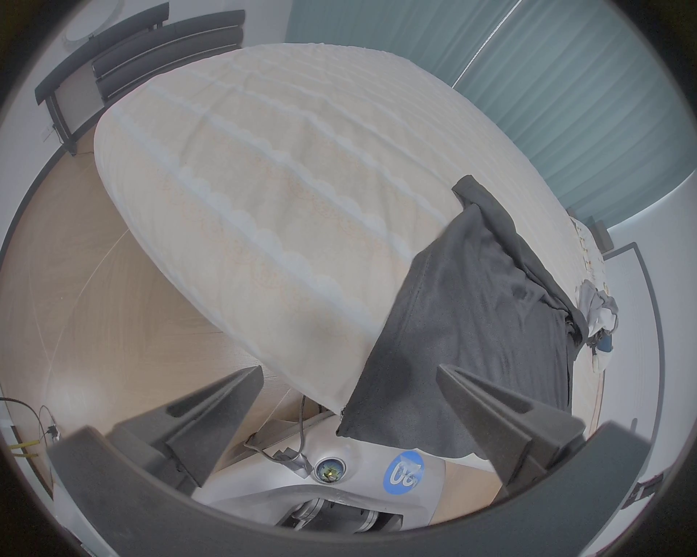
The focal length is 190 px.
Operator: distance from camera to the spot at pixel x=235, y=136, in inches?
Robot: approximately 5.9 inches
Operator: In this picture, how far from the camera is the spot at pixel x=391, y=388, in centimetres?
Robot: approximately 13.3 centimetres
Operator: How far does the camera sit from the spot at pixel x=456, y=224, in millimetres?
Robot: approximately 184 millimetres
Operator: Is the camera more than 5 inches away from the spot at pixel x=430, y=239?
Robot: yes
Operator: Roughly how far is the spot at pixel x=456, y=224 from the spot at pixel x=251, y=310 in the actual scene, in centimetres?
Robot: approximately 21.3 centimetres
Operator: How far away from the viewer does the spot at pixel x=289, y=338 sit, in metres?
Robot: approximately 0.128 metres
